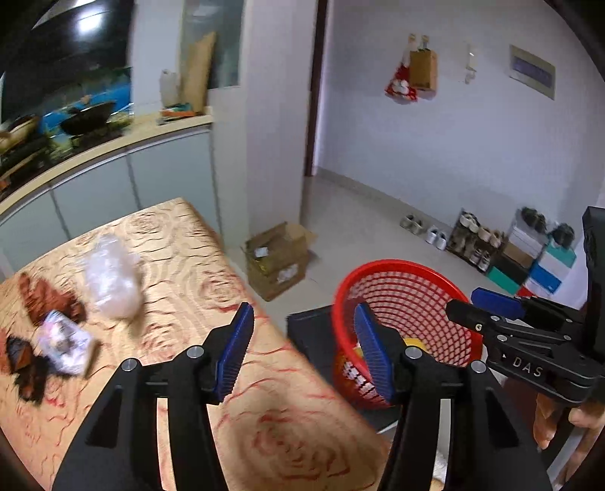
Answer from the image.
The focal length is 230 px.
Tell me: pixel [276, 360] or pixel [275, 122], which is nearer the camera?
pixel [276, 360]

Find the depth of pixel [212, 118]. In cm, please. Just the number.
82.6

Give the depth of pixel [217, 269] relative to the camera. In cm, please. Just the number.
27.7

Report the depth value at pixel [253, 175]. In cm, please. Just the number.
86.1

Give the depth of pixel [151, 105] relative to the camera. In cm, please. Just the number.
96.5

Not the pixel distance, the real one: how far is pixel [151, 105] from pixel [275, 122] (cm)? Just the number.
89.4

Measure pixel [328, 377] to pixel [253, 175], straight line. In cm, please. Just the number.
75.7

